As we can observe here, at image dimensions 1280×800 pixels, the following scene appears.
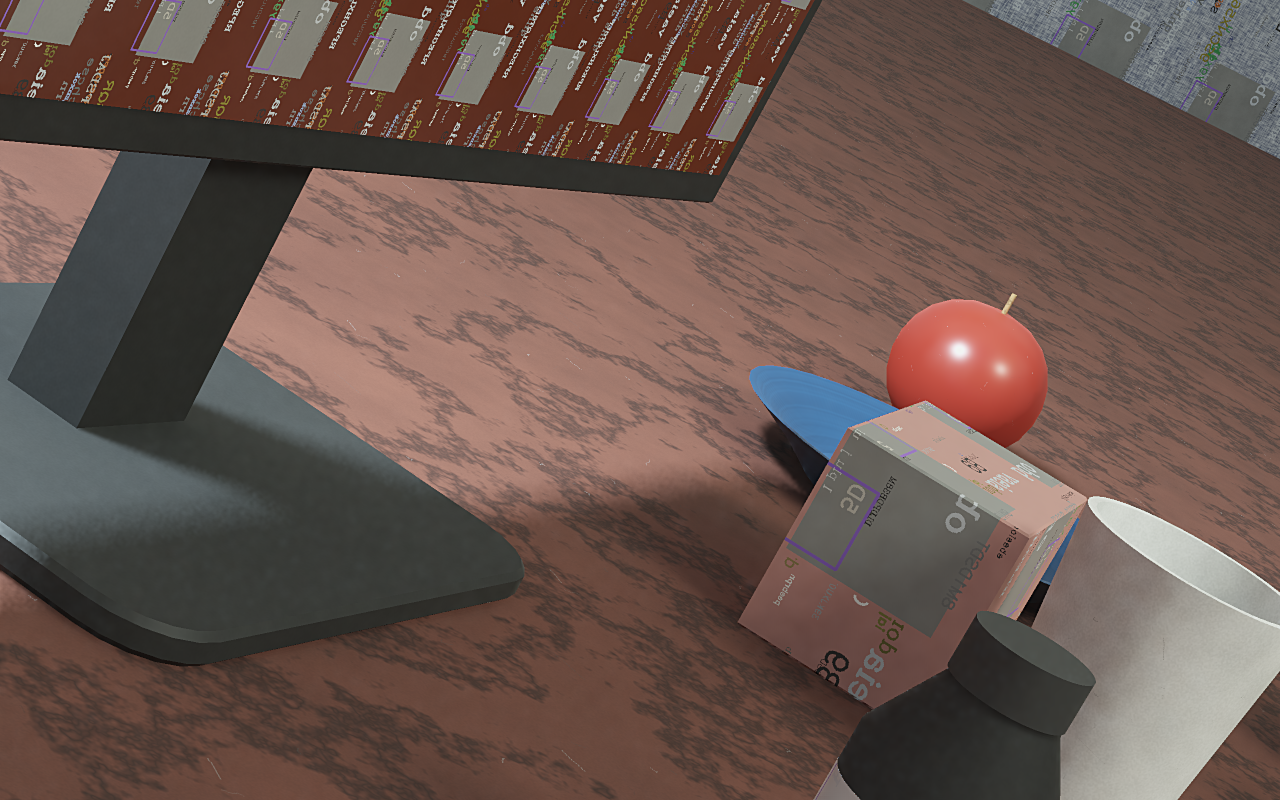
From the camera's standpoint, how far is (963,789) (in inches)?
25.06

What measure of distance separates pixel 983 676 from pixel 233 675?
187mm

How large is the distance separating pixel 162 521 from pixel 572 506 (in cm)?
25.8

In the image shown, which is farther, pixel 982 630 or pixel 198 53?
pixel 198 53

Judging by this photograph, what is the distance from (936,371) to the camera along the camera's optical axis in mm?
1358

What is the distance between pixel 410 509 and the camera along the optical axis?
34.14 inches

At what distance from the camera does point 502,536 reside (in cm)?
88.8

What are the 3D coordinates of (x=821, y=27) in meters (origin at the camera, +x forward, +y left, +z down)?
(3.115, -0.191, -0.392)

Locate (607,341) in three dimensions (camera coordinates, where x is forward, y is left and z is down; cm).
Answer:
(124.8, 1.4, -2.5)

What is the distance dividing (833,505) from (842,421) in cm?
32.4

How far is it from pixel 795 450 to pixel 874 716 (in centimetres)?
54.0

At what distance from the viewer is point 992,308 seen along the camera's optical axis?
4.532ft

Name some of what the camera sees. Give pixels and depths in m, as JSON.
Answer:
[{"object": "box", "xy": [907, 551], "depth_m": 0.945}]

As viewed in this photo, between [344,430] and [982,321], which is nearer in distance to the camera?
[344,430]

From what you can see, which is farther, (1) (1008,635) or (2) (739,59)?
(2) (739,59)

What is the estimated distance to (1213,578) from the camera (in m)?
0.92

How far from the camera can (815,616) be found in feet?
3.13

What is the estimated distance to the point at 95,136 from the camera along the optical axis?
69.6 centimetres
